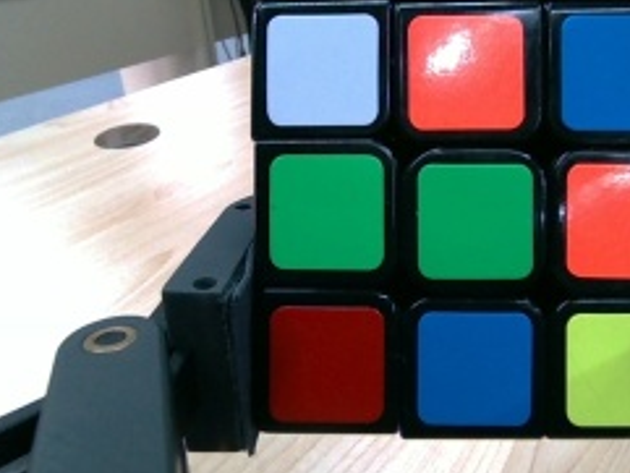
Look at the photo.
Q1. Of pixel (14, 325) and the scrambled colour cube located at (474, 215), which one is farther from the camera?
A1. pixel (14, 325)

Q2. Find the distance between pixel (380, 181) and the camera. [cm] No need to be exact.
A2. 8

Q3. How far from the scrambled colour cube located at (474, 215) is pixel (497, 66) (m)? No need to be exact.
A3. 0.02

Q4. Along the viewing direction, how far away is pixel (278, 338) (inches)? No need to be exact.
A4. 3

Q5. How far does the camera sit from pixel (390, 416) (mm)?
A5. 78

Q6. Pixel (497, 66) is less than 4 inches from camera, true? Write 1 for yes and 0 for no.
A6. 1

